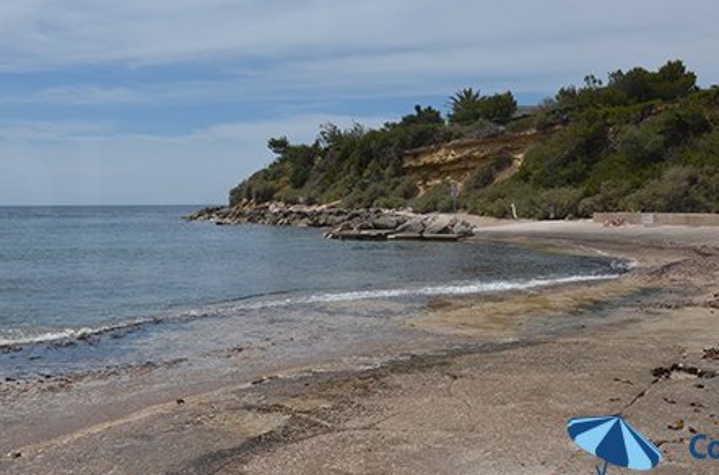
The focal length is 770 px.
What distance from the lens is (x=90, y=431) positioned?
724 cm

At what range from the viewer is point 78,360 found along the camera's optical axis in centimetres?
1132

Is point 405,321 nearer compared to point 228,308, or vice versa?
point 405,321

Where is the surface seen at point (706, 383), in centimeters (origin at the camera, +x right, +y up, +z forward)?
(342, -143, 753)

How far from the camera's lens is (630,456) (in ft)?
11.2

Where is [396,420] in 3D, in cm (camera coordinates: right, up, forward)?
(33, -162, 688)

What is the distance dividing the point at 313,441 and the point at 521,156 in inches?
2353

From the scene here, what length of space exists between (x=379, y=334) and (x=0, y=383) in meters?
5.50

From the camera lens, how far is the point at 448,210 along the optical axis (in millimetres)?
59551

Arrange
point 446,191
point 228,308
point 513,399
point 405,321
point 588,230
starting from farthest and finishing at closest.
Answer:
1. point 446,191
2. point 588,230
3. point 228,308
4. point 405,321
5. point 513,399

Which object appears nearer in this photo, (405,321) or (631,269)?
(405,321)

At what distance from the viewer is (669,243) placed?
2921 centimetres

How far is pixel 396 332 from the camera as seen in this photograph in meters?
12.5

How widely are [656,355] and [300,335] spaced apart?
19.0ft

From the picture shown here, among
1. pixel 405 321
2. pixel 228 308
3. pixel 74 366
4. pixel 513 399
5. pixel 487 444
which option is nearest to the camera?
pixel 487 444

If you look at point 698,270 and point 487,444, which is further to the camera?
point 698,270

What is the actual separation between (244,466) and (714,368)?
5.19 m

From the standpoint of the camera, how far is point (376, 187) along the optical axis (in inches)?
2774

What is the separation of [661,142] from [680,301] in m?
38.5

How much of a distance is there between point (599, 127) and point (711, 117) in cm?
831

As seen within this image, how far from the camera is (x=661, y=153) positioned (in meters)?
49.7

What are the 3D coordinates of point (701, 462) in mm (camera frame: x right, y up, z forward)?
(2383, -1567, 5340)

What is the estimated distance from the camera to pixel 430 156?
234 feet
